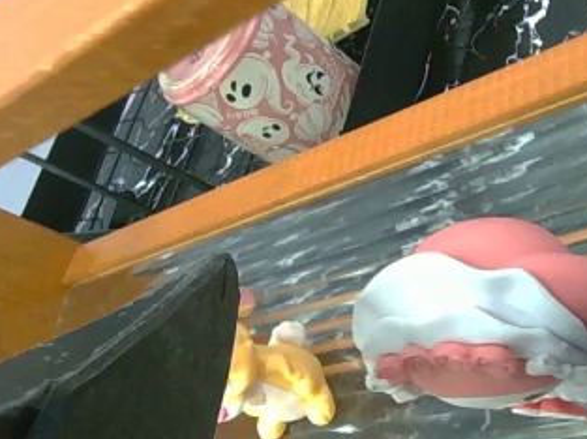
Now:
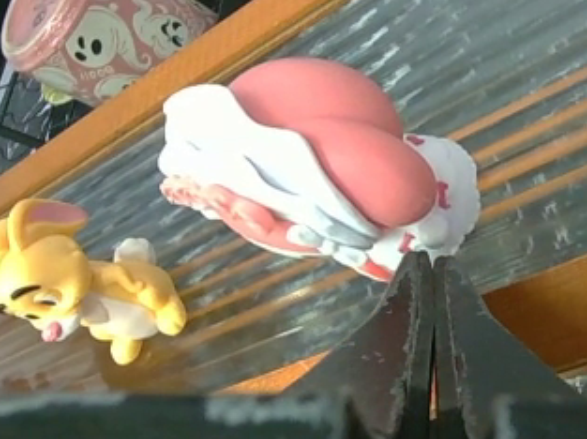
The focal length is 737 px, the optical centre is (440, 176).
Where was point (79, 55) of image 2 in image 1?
[230, 96]
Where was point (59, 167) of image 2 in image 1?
[215, 222]
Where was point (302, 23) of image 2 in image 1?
[474, 135]
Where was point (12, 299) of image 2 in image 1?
hidden
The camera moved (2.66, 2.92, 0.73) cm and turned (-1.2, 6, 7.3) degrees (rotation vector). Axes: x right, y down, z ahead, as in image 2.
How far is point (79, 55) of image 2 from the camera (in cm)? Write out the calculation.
In image 1: (230, 96)
Lens distortion: small
Without the rotation = (230, 96) rotated by (1.2, -6, -7.3) degrees = (133, 111)
Shift in y = 111 - 55 = 56 px
Pixels from centre = 111 - 176 = -65 px
Depth = (focal length × move down - pixels from centre × move ahead) / shift = (737 × 2.92 - (-65) × 0.73) / 56 = (2152.04 - (-47.45)) / 56 = 2199.49 / 56 = 39.3 cm
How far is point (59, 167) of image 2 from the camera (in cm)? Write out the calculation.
In image 1: (215, 222)
Lens distortion: small
Without the rotation = (215, 222) rotated by (1.2, -6, -7.3) degrees = (135, 242)
Shift in x = 135 - 59 = 76 px
Pixels from centre = 135 - 440 = -305 px
Depth = (focal length × move right - pixels from centre × move ahead) / shift = (737 × 2.66 - (-305) × 0.73) / 76 = (1960.42 - (-222.65)) / 76 = 2183.07 / 76 = 28.7 cm
